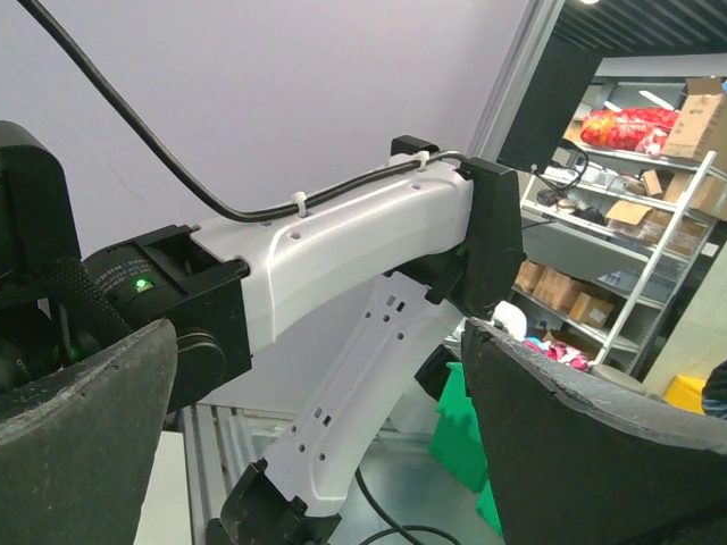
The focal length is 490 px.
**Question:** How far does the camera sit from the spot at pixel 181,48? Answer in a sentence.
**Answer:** From where the picture was taken, the spot at pixel 181,48 is about 509 millimeters away.

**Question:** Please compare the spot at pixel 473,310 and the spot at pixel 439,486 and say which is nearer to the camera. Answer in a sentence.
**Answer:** Of the two, the spot at pixel 473,310 and the spot at pixel 439,486, the one nearest the camera is the spot at pixel 473,310.

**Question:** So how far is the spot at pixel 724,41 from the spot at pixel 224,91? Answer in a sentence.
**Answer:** The direct distance between the spot at pixel 724,41 and the spot at pixel 224,91 works out to 4218 millimeters.

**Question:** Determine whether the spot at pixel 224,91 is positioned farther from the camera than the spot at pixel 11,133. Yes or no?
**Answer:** yes

